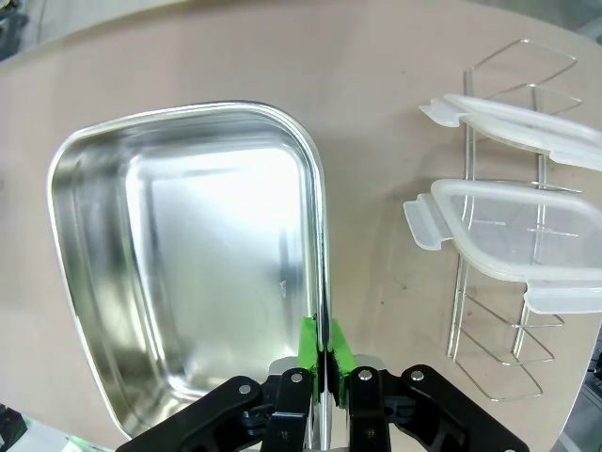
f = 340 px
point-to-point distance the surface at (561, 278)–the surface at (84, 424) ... 0.605 m
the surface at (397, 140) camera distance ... 0.305 m
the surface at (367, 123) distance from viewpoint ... 0.305 m
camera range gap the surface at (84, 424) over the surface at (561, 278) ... 0.238 m
